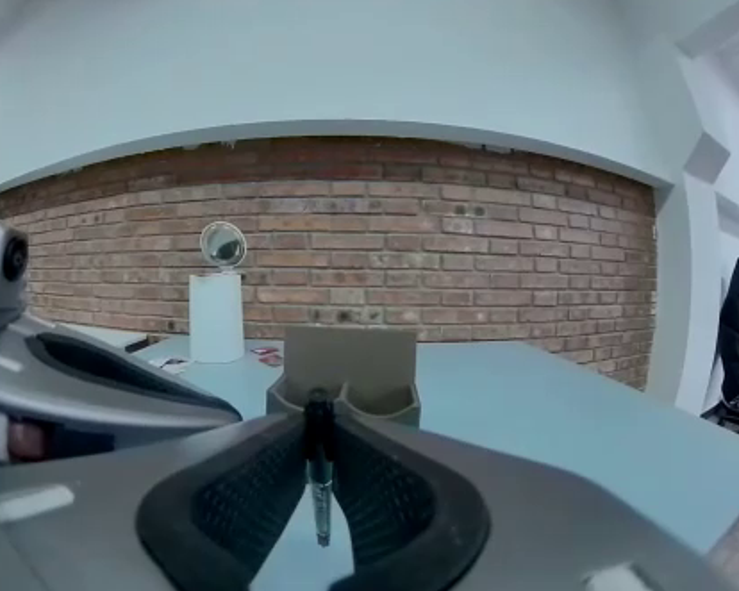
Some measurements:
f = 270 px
- Is the surface at 340,302 at less than 110 cm from the camera?
- Yes
- In terms of distance from the camera, by what margin does the surface at 511,241 exceed the surface at 274,166?
- By about 12.3 cm.
- Give me the depth of the surface at 309,283.
- The surface at 309,283 sits about 80.5 cm away.
- Say the depth of the surface at 529,345.
- Approximately 84.5 cm.
- Tell me how far into the scene the surface at 86,186 sits, measured from the camera.
- Depth: 65.4 cm.
- If I'm looking through this camera, how far away is the surface at 527,331?
- About 91.1 cm from the camera.
